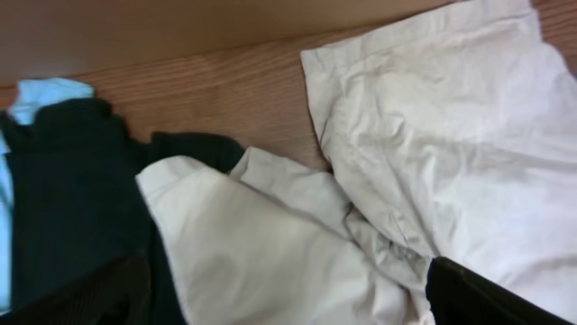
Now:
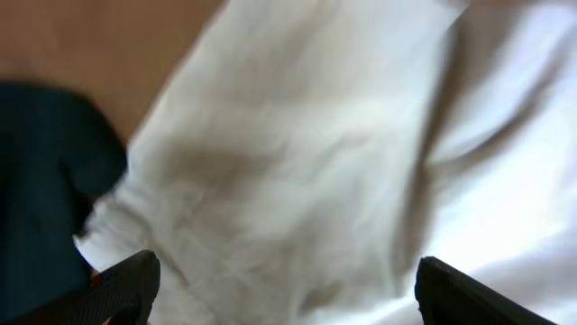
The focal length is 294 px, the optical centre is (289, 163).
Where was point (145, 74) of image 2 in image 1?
[239, 132]
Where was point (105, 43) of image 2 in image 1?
[219, 118]
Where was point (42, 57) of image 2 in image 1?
[186, 126]
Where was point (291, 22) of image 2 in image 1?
[317, 103]
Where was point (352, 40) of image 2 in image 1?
[350, 111]
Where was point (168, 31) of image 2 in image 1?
[252, 110]
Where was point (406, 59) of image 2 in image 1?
[379, 119]
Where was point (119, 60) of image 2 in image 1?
[226, 126]
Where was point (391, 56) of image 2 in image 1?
[371, 118]
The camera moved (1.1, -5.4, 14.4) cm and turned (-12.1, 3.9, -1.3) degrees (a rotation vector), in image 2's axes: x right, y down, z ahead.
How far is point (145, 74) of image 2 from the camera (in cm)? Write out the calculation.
Match in image 1: (239, 132)
Lens distortion: small
Corrected for the turn = (239, 132) rotated by (12.1, -3.9, 1.3) degrees = (217, 64)
Disparity in x = 217 - 145 = 72 px
Pixels from centre = 217 - 289 = -72 px
Depth = (focal length * move right - pixels from centre * move ahead) / disparity = (294 * 1.1 - (-72) * 14.4) / 72 = (323.4 - (-1036.8)) / 72 = 1360.2 / 72 = 18.9 cm
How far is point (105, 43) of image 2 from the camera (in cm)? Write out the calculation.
Match in image 1: (219, 118)
Lens distortion: small
Corrected for the turn = (219, 118) rotated by (12.1, -3.9, 1.3) degrees = (194, 48)
Disparity in x = 194 - 105 = 89 px
Pixels from centre = 194 - 289 = -95 px
Depth = (focal length * move right - pixels from centre * move ahead) / disparity = (294 * 1.1 - (-95) * 14.4) / 89 = (323.4 - (-1368)) / 89 = 1691.4 / 89 = 19.0 cm
